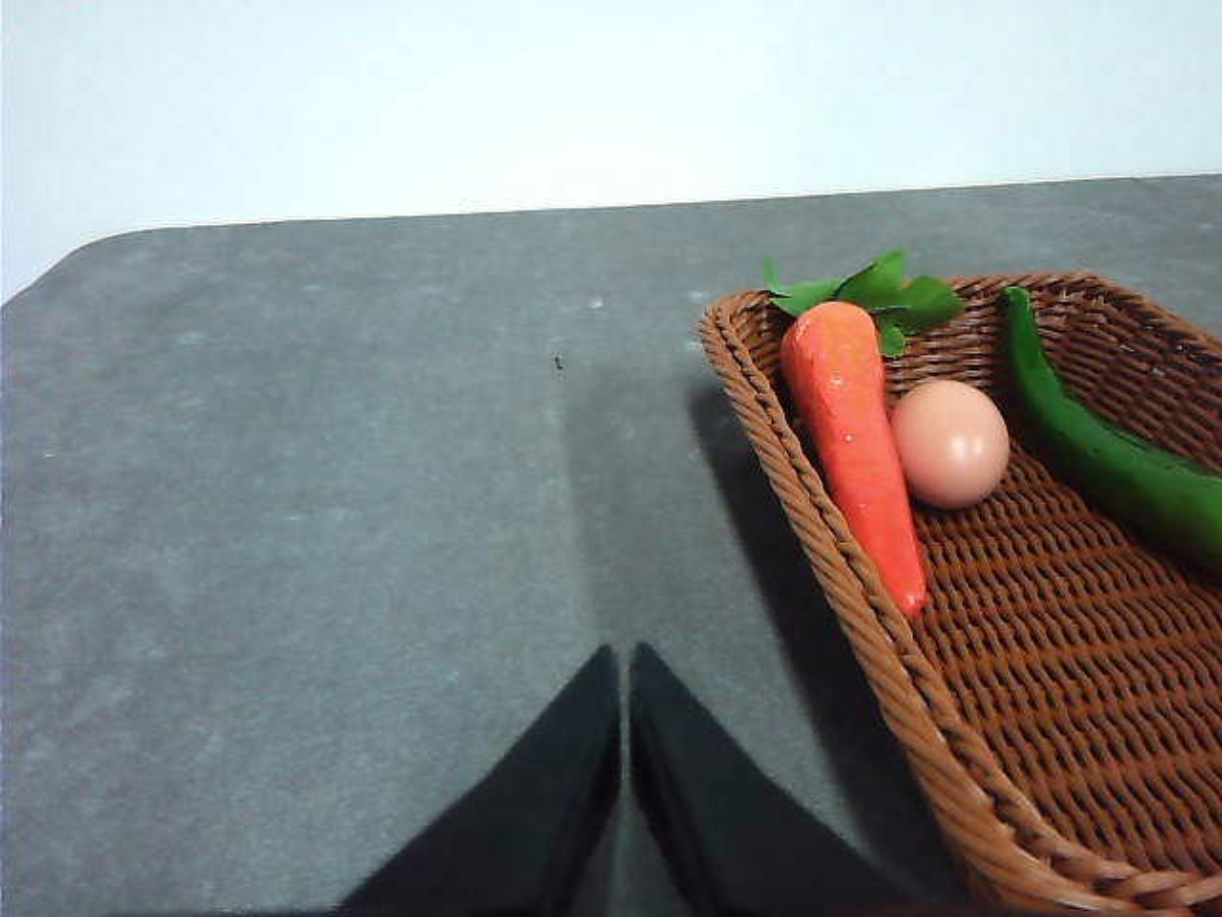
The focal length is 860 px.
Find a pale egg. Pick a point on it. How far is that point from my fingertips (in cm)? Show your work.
Where the fingertips would meet: at (632, 667), depth ≈ 12.3 cm
Pale egg: at (951, 440), depth ≈ 31.7 cm
Forward = object depth − fingertip depth = 31.7 − 12.3 = 19.4 cm
Right of the fingertips ≈ 11.8 cm
Down from the fingertips ≈ -3.7 cm
Total distance = √(forward² + right² + down²) = √(19.4² + 11.8² + (-3.7)²) = 23.0 cm
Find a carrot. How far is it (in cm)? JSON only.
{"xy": [829, 348], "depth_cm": 34.1}
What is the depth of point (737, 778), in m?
0.084
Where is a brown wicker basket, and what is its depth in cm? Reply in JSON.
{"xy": [1051, 692], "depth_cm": 26.0}
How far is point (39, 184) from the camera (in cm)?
65.8
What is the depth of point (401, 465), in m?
0.396
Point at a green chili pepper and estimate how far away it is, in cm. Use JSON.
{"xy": [1138, 482], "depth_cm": 31.0}
